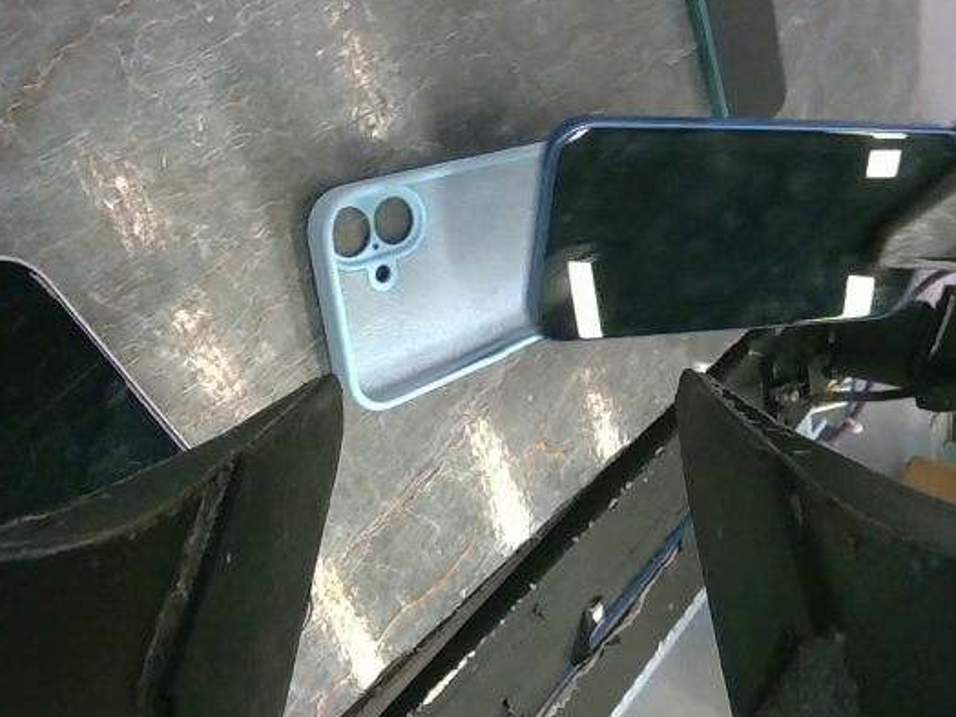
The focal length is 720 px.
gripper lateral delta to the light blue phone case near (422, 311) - 3.2 centimetres left
